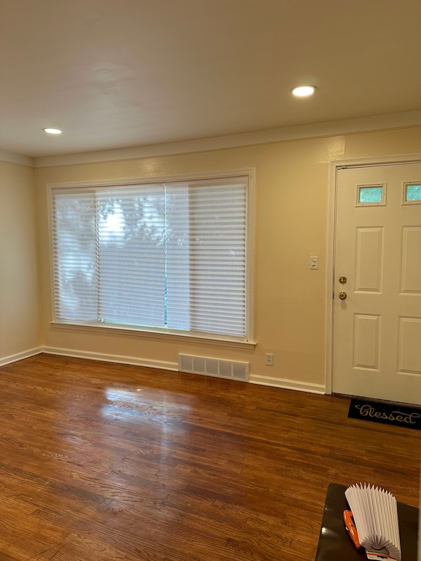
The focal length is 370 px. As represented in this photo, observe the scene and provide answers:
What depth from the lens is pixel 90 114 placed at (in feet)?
10.2

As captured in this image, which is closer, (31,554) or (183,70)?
(31,554)

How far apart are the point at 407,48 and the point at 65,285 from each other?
435 cm

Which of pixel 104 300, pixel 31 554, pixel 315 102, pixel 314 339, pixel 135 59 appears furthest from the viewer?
pixel 104 300

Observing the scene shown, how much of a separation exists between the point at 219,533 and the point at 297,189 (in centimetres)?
285

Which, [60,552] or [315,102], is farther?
[315,102]

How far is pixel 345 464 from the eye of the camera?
8.05 ft

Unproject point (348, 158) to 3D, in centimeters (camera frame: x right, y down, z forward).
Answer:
(124, -110, 336)

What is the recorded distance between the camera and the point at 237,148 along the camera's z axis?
379cm

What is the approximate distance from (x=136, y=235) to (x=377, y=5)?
3232 millimetres

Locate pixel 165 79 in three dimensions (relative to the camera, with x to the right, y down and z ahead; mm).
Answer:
(-296, -1316, 2441)

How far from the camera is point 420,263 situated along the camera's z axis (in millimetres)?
3203

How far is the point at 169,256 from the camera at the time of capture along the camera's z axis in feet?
13.9

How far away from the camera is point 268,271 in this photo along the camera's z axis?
3.76 metres

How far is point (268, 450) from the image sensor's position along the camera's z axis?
2.63 meters

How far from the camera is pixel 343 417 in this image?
313 cm

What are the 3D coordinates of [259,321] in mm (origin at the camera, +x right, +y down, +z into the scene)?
(506, 421, 3842)

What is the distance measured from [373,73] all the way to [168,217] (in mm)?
2435

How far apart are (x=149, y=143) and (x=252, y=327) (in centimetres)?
228

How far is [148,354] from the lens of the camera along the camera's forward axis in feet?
14.6

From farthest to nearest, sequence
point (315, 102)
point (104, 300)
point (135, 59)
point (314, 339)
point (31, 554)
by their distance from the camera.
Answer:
point (104, 300) → point (314, 339) → point (315, 102) → point (135, 59) → point (31, 554)

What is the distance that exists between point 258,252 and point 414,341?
5.35ft

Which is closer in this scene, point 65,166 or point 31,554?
point 31,554
